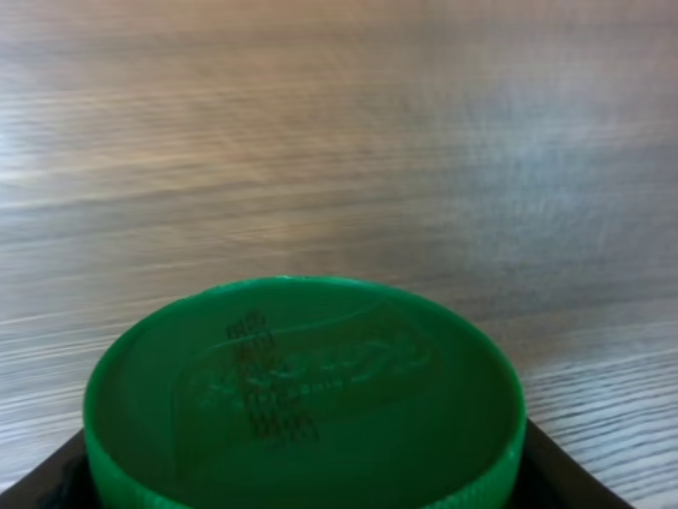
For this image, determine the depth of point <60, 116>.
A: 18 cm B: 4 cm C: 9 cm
A

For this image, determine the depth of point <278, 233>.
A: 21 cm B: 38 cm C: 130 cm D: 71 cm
A

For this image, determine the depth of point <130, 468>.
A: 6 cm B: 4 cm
A

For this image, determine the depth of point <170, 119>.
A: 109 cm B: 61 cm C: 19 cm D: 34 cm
C

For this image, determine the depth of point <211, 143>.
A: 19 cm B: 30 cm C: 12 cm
A

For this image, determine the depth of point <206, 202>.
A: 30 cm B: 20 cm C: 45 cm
B

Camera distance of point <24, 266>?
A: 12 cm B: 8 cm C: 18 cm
C

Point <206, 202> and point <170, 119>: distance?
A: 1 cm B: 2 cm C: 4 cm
C

